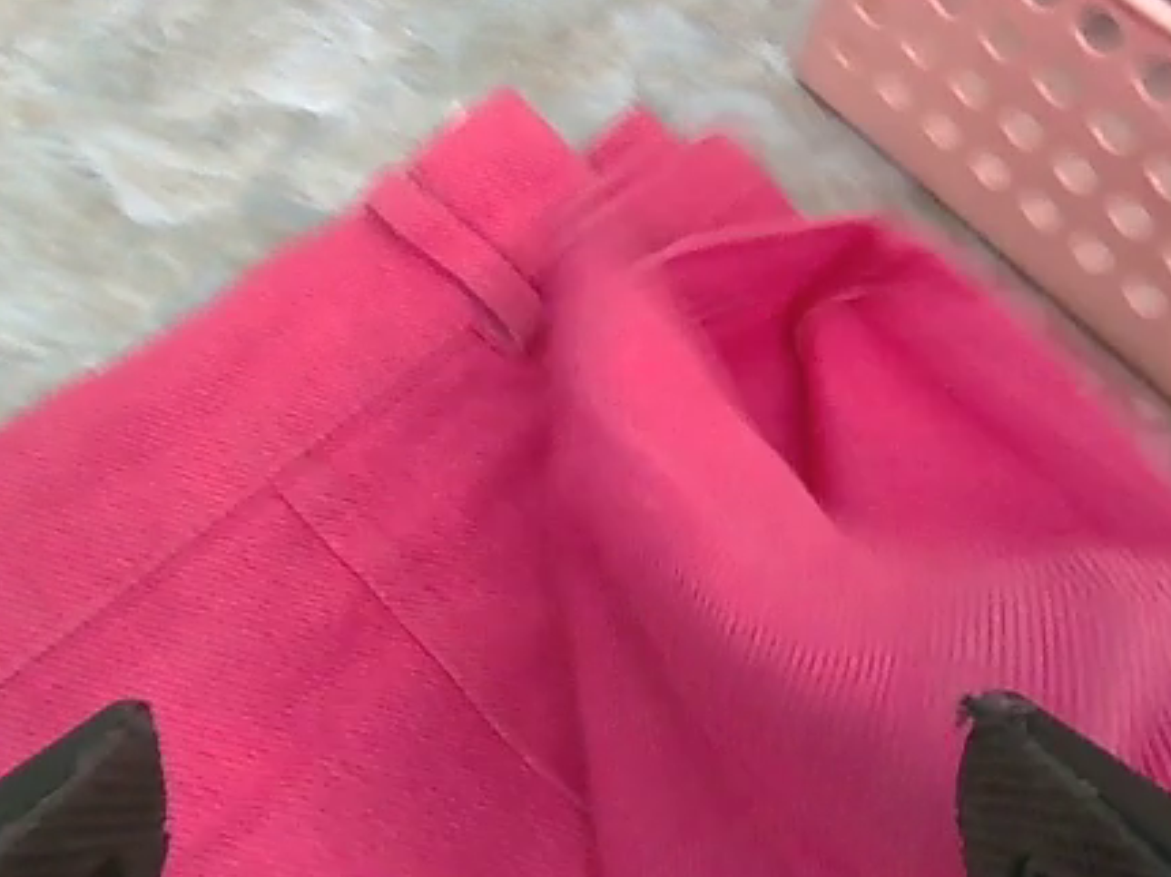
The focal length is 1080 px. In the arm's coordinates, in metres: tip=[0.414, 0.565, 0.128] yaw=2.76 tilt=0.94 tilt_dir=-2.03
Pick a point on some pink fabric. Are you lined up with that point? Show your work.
Pink fabric: at (559, 554)
Spot straight below the gripper: (501, 836)
Error right in the picture ≈ 0.009 m
Error up in the picture ≈ 0.049 m
Picture right, in the arm's axes = (cos(yaw), sin(yaw)) = (cos(2.76), sin(2.76)) = (-0.928, 0.372)
Picture up, in the arm's axes = (-sin(yaw), cos(yaw)) = (-0.372, -0.928)
Move = error right × picture right + error up × picture up = 0.009 × (-0.928, 0.372) + 0.049 × (-0.372, -0.928) = (-0.027, -0.042) m
Target = tip + move = (0.414, 0.565) + (-0.027, -0.042) = (0.387, 0.523) m
Distance to move = √((-0.027)² + (-0.042)²) = 0.050 m
Lined up (within 0.02 m)? 0.050 ≥ 0.02, so no
